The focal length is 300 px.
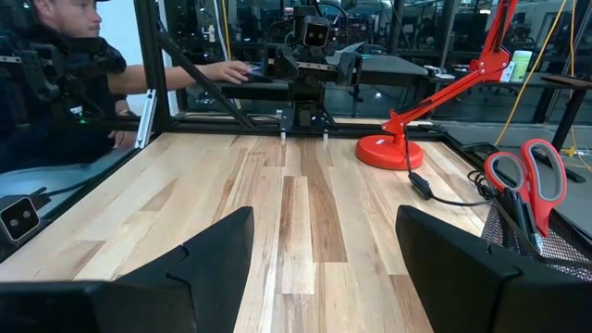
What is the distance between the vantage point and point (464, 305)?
0.228 feet

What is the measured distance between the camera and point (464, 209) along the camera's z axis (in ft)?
1.620

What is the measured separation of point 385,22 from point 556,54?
1.770m

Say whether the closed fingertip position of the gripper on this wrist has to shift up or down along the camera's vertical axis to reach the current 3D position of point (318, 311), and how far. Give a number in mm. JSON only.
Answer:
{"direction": "down", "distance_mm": 129}

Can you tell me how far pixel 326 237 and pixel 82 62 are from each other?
742 millimetres

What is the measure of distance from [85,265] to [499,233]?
1.515 ft

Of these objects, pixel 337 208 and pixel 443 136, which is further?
pixel 443 136

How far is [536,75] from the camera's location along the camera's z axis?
2.428 metres

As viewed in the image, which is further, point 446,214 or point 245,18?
point 245,18

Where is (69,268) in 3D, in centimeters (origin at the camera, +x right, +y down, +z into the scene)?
(-26.4, 11.5, 33.6)

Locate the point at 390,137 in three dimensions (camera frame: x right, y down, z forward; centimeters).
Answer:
(21.2, -7.1, 71.4)

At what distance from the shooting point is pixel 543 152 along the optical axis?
0.348 metres

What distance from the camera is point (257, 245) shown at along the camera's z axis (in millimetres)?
390

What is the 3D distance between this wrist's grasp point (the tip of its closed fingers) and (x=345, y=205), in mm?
385

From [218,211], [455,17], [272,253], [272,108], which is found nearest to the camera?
[272,253]

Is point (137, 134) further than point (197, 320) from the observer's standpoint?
Yes

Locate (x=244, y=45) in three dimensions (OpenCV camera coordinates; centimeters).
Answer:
(-63.8, -135.5, 332.8)

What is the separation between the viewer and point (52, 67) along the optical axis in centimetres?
67.4

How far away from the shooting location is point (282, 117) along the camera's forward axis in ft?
2.686

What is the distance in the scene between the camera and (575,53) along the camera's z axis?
3.060m

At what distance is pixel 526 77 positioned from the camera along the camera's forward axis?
2241 mm

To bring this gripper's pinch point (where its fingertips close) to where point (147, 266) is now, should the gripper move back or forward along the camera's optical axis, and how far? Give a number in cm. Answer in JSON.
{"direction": "back", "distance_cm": 4.6}

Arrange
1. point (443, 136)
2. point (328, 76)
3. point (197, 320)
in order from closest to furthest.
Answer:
1. point (197, 320)
2. point (328, 76)
3. point (443, 136)

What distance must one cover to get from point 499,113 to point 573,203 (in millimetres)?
1834

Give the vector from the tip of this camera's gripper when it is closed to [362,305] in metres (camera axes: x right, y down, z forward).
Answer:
(0.053, 0.127, 0.204)

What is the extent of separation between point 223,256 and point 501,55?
670mm

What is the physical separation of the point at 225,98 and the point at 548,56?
12.258ft
